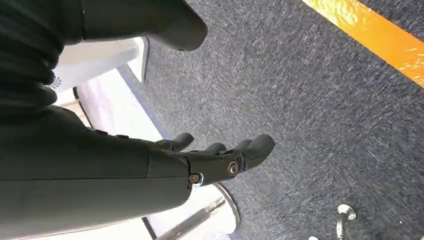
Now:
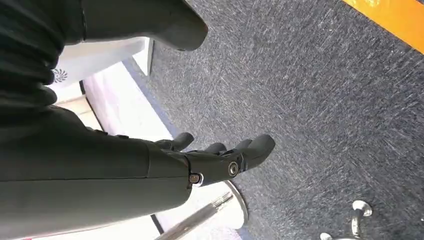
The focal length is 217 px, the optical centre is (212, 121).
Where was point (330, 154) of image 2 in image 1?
[317, 160]
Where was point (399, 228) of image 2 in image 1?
[380, 230]
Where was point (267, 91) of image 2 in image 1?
[257, 100]
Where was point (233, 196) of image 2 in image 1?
[225, 201]
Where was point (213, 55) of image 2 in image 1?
[205, 64]
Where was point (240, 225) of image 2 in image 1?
[232, 230]
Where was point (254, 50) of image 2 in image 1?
[244, 60]
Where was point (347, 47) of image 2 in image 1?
[330, 60]
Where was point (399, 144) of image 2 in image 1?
[378, 151]
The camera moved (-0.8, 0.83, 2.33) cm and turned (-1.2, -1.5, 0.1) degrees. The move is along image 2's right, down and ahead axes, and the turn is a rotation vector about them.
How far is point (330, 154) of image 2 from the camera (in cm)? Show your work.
Match in image 1: (317, 160)
Lens distortion: small
Corrected for the turn = (317, 160) rotated by (1.2, 1.5, -0.1) degrees = (324, 156)
Parallax in x = 324 - 330 = -6 px, too small to triangulate
Depth ≈ 60.1 cm
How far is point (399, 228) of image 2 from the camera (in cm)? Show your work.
Match in image 1: (380, 230)
Lens distortion: small
Corrected for the turn = (380, 230) rotated by (1.2, 1.5, -0.1) degrees = (388, 226)
Parallax in x = 388 - 399 = -11 px
Pixels from centre = 388 - 212 = 176 px
Depth = (focal length × move right - pixels from centre × move ahead) / parallax = (217 × (-0.8) - 176 × 2.33) / (-11) = (-173.6 - 410.08) / (-11) = -583.68 / (-11) = 53.1 cm
